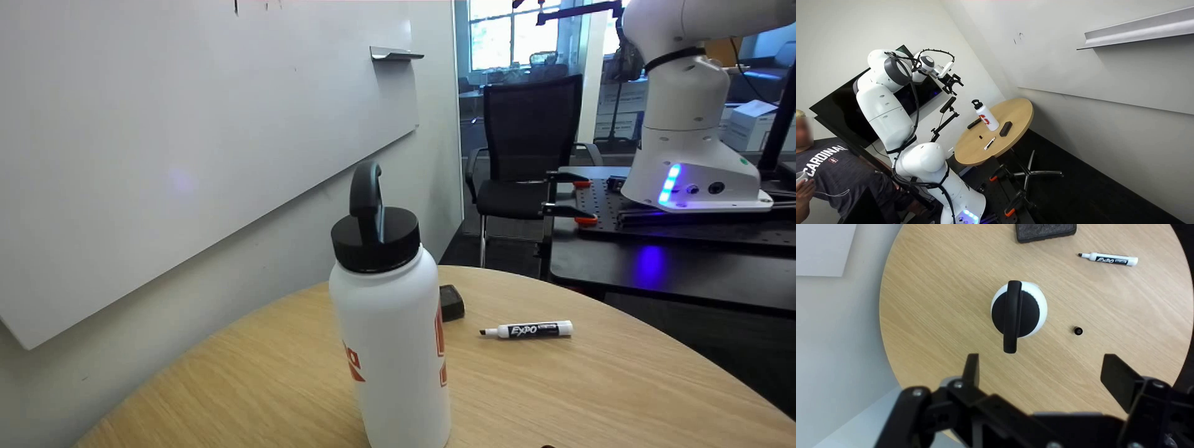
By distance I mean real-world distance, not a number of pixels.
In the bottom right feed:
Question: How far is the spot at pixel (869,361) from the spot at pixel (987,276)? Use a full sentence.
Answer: The Euclidean distance from the spot at pixel (869,361) to the spot at pixel (987,276) measures 541 millimetres.

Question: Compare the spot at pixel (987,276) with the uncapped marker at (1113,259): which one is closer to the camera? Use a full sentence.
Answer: Checking the spot at pixel (987,276) against the uncapped marker at (1113,259), the one with less depth is the uncapped marker at (1113,259).

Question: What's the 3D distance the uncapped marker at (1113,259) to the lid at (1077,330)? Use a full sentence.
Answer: Between the uncapped marker at (1113,259) and the lid at (1077,330), the distance is 166 millimetres.

